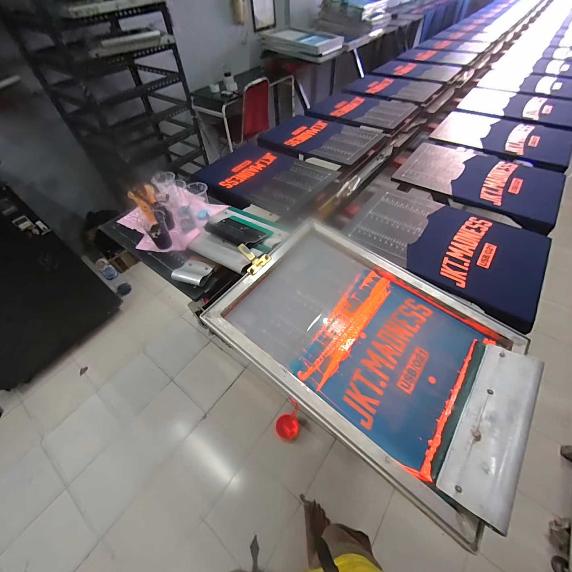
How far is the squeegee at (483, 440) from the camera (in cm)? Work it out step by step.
Edges: (508, 350), (471, 513)
Physical size ≈ 33.0 cm
Size in pixels = √((508 − 471)² + (513 − 350)²) = 167 px
Focal length ≈ 250 px
Depth = focal length × physical size ÷ size in pixels = 250 × 33.0 ÷ 167 = 49.4 cm
